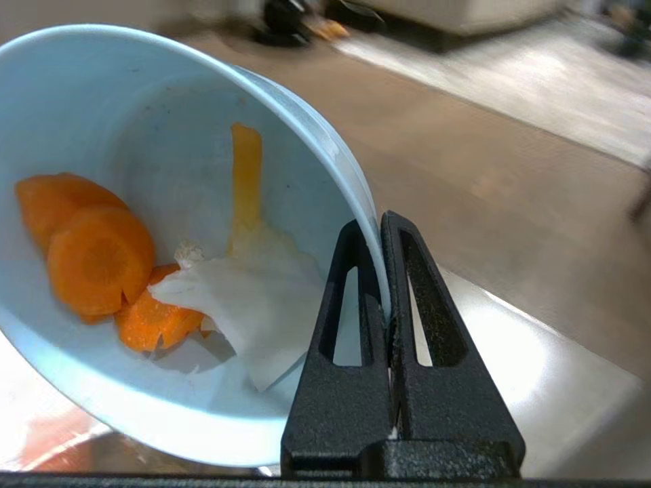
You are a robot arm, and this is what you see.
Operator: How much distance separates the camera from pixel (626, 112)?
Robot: 2.17 meters
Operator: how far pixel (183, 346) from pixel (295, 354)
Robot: 0.04 meters
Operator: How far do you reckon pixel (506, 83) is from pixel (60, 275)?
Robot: 2.51 meters
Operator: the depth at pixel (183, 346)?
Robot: 0.15 meters
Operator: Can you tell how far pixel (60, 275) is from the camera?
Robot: 0.13 meters
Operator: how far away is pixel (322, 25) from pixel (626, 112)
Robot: 1.65 meters
